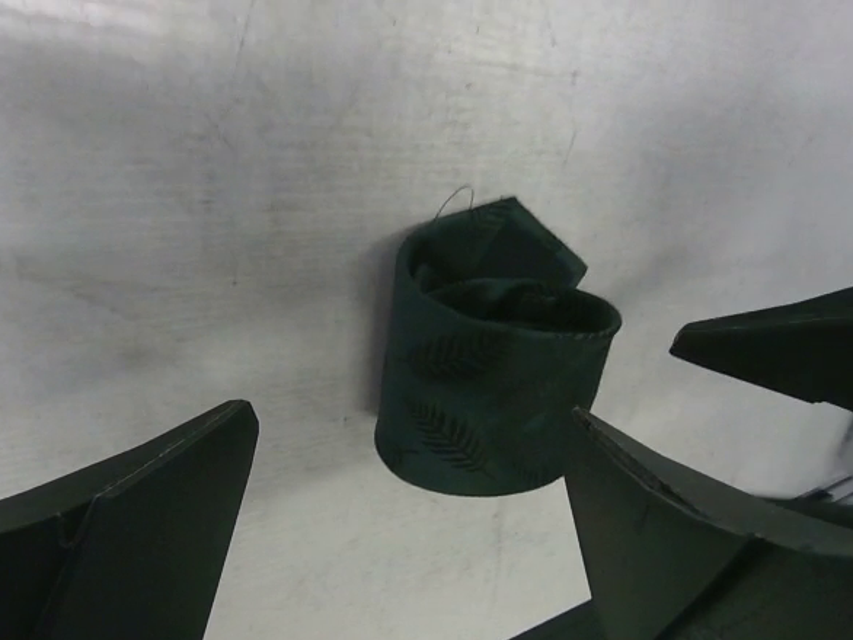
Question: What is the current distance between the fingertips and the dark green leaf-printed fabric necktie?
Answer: Approximately 0.042 m

